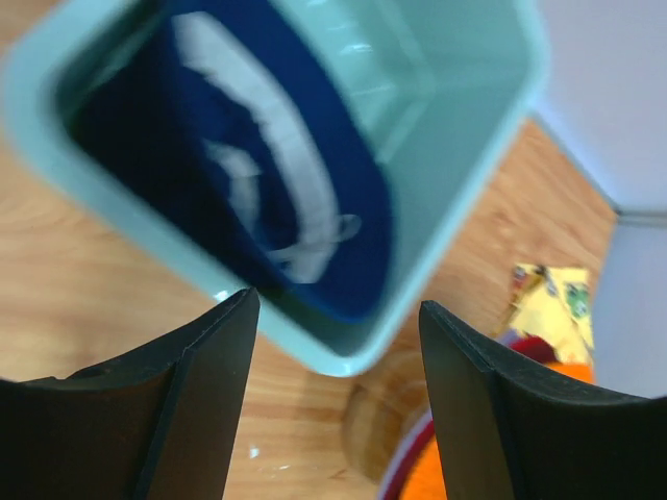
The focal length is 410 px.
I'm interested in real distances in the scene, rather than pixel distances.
The segment joining the spot at pixel (617, 322) and the spot at pixel (565, 351) has a length of 21cm.
The segment joining the spot at pixel (325, 179) and the spot at pixel (567, 126) has a length of 45cm.
The segment joining the spot at pixel (499, 80) and the spot at pixel (251, 52) has a length of 20cm.
